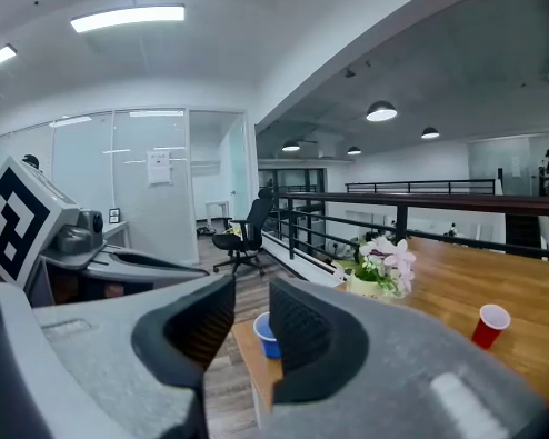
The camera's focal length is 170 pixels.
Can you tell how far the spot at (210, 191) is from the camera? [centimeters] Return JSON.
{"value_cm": 514.1}

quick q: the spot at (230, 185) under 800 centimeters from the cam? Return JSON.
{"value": true}

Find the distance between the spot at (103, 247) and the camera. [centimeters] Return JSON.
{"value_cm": 11.8}

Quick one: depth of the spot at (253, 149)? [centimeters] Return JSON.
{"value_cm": 252.5}

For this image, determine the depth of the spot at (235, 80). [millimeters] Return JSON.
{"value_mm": 2183}

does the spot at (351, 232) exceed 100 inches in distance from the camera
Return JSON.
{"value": true}

